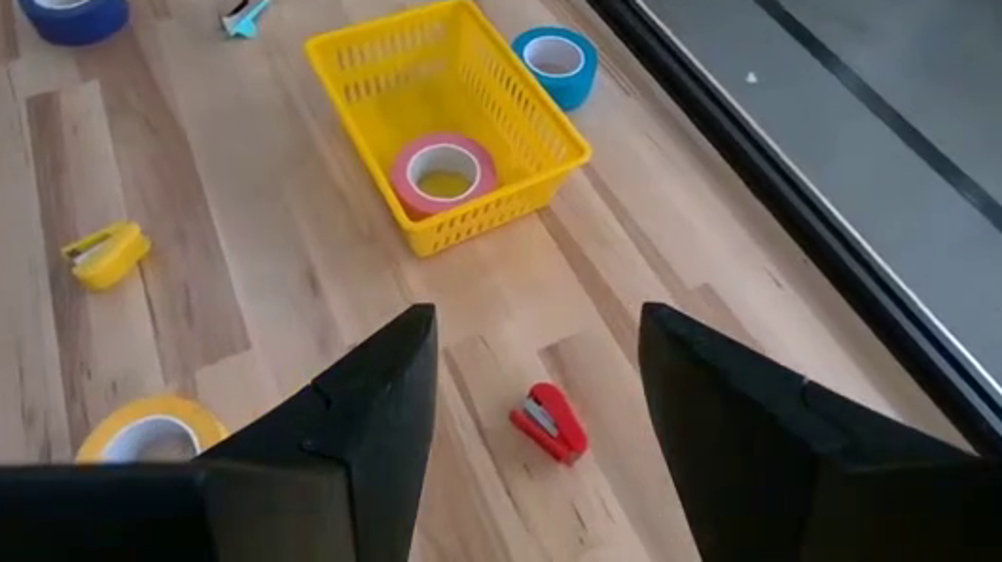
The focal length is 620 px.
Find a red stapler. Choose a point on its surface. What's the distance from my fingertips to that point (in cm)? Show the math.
Where the fingertips would meet: pixel (546, 327), depth ≈ 10.9 cm
Red stapler: pixel (546, 421), depth ≈ 29.7 cm
Forward = object depth − fingertip depth = 29.7 − 10.9 = 18.8 cm
Right of the fingertips ≈ 1.8 cm
Down from the fingertips ≈ 7.7 cm
Total distance = √(forward² + right² + down²) = √(18.8² + 1.8² + 7.7²) = 20.4 cm
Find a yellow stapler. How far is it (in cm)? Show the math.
Pixel: (105, 256)
Edge pixels: (98, 232), (121, 278)
Apparent size = √((121 − 98)² + (278 − 232)²) = 51 px
True size ≈ 2.8 cm
Depth = focal length × true size / apparent size = 620 × 2.8 / 51 = 34.0 cm
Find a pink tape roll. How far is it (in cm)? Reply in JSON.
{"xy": [442, 154], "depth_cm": 37.3}
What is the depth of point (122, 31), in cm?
43.7
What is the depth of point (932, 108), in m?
1.764
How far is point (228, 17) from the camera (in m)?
0.438
